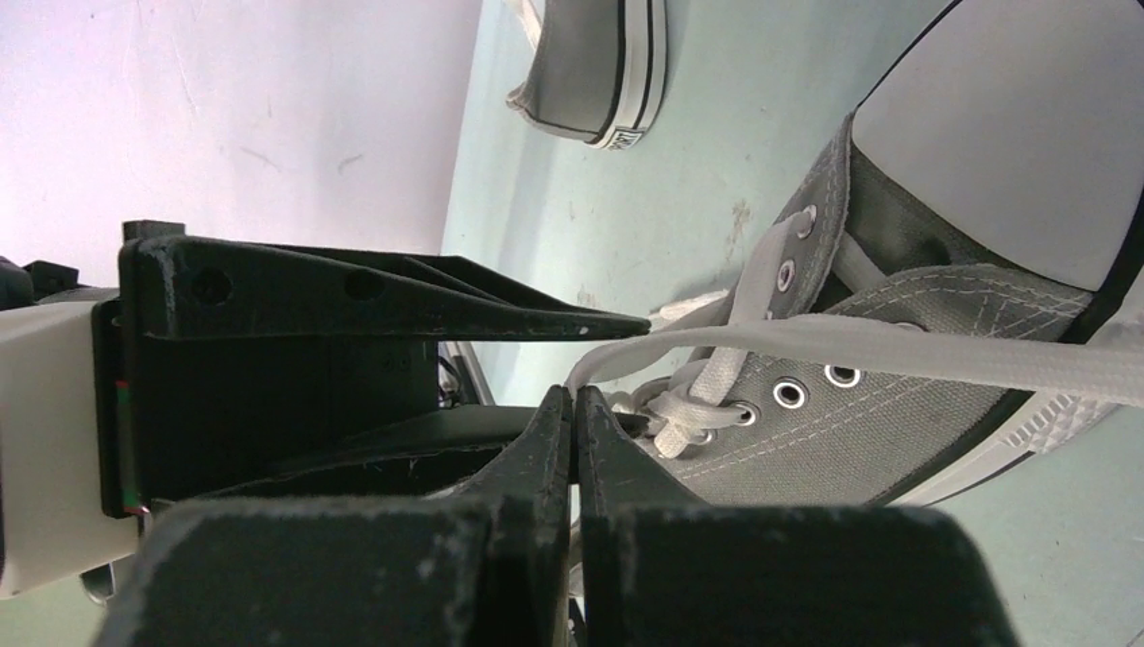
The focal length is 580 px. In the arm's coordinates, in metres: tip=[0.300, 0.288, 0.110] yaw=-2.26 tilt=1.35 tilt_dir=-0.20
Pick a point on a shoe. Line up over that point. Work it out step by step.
Shoe: at (919, 344)
Where the gripper would land: (695, 394)
Error right in the image ≈ 0.062 m
Error up in the image ≈ 0.008 m
Image right, in the arm's axes = (cos(yaw), sin(yaw)) = (cos(-2.26), sin(-2.26)) = (-0.636, -0.772)
Image up, in the arm's axes = (-sin(yaw), cos(yaw)) = (0.772, -0.636)
Move = error right × image right + error up × image up = 0.062 × (-0.636, -0.772) + 0.008 × (0.772, -0.636) = (-0.033, -0.053) m
Goal = tip + move = (0.300, 0.288) + (-0.033, -0.053) = (0.267, 0.235) m
Length of the move = √((-0.033)² + (-0.053)²) = 0.062 m
Lined up before the move (within 0.02 m)? 0.062 ≥ 0.02, so no
